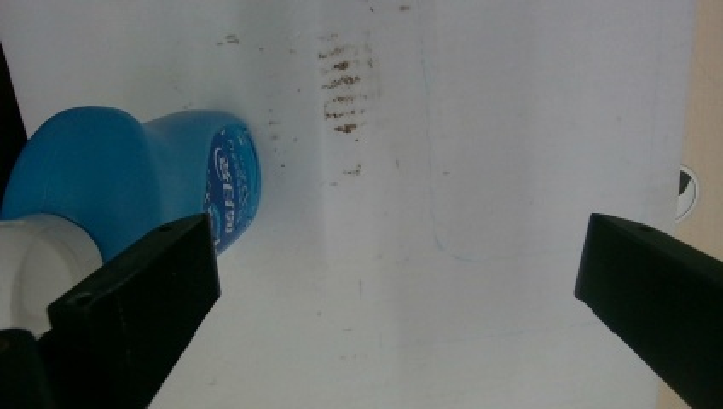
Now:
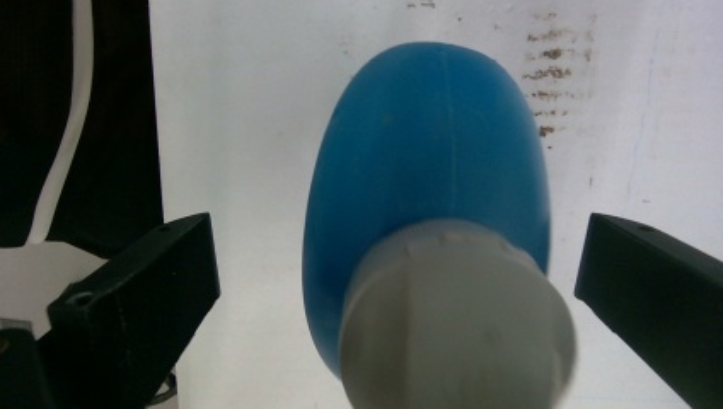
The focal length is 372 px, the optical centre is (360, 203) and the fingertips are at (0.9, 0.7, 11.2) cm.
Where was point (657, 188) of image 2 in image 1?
[452, 161]
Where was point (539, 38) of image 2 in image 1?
[328, 55]
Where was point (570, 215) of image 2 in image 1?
[386, 193]
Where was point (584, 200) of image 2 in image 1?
[395, 179]
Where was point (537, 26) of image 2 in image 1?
[324, 46]
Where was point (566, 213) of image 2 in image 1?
[383, 192]
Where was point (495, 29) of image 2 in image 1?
[291, 53]
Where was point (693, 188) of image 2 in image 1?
[481, 157]
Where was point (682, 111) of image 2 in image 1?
[457, 97]
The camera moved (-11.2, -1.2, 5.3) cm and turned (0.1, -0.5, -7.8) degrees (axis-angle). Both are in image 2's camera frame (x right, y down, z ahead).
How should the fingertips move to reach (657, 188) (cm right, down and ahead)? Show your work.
Same point in image 1: (452, 161)
Lens distortion: small
Corrected for the turn = (452, 161) rotated by (-0.1, 0.5, 7.8) degrees = (460, 175)
Parallax in x = 460 - 657 = -197 px
Pixels from centre = 460 - 360 = 100 px
Depth = (focal length × move right - pixels from centre × move ahead) / parallax = (372 × (-11.2) - 100 × 5.3) / (-197) = (-4166.4 - 530) / (-197) = -4696.4 / (-197) = 23.8 cm
Right of the camera ≈ 19.2 cm
Down from the camera ≈ -1.0 cm
Offset = (right, down, depth) - fingertips = (19.2, -1.0, 23.8) - (0.9, 0.7, 11.2) = (18.3, -1.7, 12.6) cm
Between the fingers? no
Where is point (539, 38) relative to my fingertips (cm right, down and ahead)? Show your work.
Same point in image 1: (328, 55)
Lens distortion: small
Corrected for the turn = (328, 55) rotated by (-0.1, 0.5, 7.8) degrees = (352, 53)
Parallax in x = 352 - 539 = -187 px
Pixels from centre = 352 - 360 = -8 px
Depth = (focal length × move right - pixels from centre × move ahead) / parallax = (372 × (-11.2) - (-8) × 5.3) / (-187) = (-4166.4 - (-42.4)) / (-187) = -4124 / (-187) = 22.1 cm
Right of the camera ≈ 10.7 cm
Down from the camera ≈ -10.0 cm
Offset = (right, down, depth) - fingertips = (10.7, -10.0, 22.1) - (0.9, 0.7, 11.2) = (9.8, -10.7, 10.9) cm
Between the fingers? no
